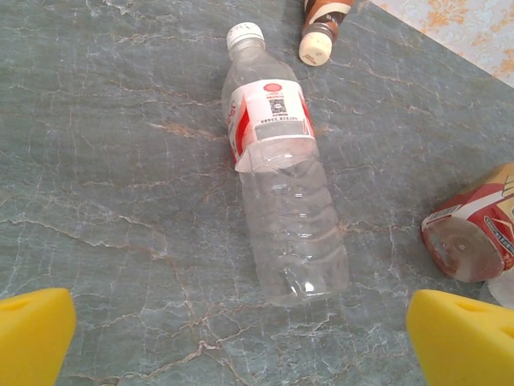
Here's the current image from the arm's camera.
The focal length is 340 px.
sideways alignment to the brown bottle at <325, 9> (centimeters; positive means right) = +8.6
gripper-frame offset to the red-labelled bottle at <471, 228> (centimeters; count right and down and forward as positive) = (+19.9, +8.9, +17.5)
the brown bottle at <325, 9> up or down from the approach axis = up
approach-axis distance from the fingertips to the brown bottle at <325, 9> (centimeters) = 32.0
